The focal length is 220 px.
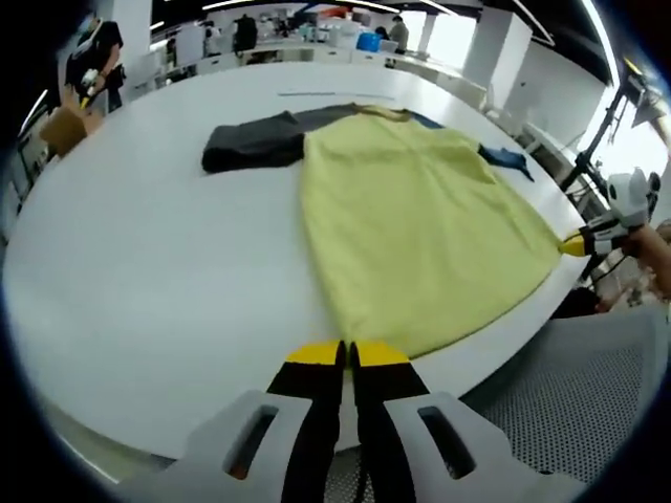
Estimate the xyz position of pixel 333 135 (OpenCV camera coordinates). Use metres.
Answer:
(-0.015, -0.156, 0.282)

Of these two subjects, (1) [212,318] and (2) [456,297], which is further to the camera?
(2) [456,297]

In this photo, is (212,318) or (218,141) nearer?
(212,318)

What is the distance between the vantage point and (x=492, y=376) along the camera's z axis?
133 millimetres

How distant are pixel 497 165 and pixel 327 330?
44.3 centimetres

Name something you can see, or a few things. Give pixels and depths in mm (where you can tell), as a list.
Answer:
- dark grey sleeve [252, 145]: 245 mm
- garment [419, 231]: 204 mm
- white counter [136, 262]

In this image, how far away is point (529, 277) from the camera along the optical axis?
0.193 metres

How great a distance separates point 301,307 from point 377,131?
285 mm

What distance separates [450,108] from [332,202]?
0.622 meters

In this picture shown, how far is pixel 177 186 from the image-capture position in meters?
0.210

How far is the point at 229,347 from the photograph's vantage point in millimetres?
132

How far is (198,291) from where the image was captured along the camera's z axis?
154 millimetres

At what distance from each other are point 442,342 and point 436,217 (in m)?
0.128

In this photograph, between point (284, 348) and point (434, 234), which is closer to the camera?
point (284, 348)

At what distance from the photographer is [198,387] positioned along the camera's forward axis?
108 millimetres

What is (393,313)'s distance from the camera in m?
0.153

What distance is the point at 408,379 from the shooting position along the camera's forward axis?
0.240 ft

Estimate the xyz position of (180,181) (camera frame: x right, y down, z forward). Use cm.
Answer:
(-20.5, -8.3, 21.4)
